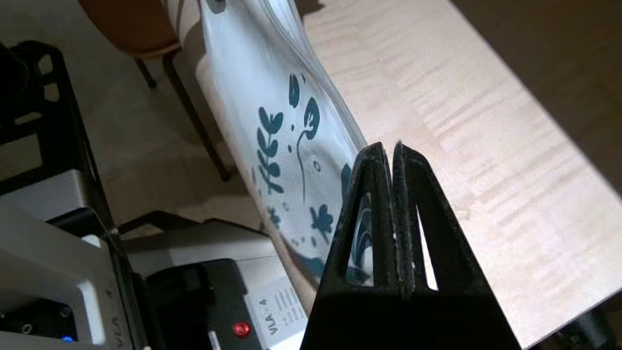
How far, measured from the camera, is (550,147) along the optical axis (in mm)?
278

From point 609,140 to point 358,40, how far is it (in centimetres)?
19.9

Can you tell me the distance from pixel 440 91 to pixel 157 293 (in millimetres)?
728

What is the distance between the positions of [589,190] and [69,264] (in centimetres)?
42.8

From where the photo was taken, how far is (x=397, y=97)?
12.22 inches

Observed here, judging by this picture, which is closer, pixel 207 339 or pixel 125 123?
pixel 207 339

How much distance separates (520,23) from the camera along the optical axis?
324mm

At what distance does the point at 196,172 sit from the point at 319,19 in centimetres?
92.2

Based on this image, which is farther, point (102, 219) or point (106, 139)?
point (106, 139)

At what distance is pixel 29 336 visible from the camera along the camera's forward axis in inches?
11.99

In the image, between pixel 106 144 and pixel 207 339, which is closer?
pixel 207 339

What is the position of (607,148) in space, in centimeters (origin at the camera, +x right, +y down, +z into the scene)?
(20.4, -1.8, 27.1)

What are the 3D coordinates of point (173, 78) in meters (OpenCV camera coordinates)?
(-0.267, -0.189, 0.858)

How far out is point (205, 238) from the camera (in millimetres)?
842

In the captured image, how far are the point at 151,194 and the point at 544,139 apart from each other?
1101 mm

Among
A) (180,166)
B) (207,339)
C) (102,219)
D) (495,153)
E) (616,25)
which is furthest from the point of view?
(180,166)

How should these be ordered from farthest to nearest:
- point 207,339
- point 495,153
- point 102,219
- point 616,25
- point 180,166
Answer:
point 180,166, point 207,339, point 102,219, point 616,25, point 495,153

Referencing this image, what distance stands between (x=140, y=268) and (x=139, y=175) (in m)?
0.466

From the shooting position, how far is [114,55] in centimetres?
143.9

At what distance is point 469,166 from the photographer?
0.919 feet

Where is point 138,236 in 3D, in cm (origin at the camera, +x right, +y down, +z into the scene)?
(-34.3, 12.3, 89.0)

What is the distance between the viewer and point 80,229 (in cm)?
50.0

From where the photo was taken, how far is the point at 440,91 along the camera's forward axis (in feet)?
1.009
